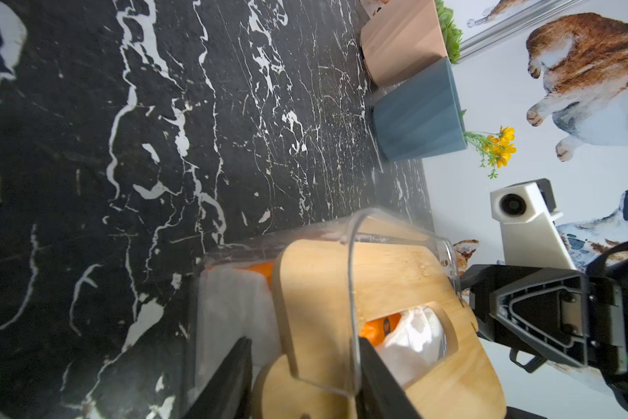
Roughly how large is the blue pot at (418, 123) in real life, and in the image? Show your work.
Actual size ~ 12.5 cm
Edges: (373, 120), (458, 102)
Apparent size = sqrt((458 - 373)**2 + (120 - 102)**2) = 87 px
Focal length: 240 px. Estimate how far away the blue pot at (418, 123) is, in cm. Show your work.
Distance from the camera = focal length * actual size / apparent size = 240 * 12.5 / 87 = 34.5 cm
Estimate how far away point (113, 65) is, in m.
0.13
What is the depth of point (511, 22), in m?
0.60
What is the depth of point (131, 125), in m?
0.13
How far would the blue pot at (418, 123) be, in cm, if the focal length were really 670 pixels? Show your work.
Distance from the camera = focal length * actual size / apparent size = 670 * 12.5 / 87 = 96.3 cm
